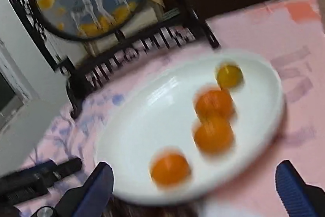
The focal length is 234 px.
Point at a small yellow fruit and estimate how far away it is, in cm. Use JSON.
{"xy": [229, 75], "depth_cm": 31.5}
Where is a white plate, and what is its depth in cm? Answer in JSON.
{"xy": [141, 128], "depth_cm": 34.8}
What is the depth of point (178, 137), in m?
0.299
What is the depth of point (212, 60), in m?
0.372
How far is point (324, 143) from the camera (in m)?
0.201
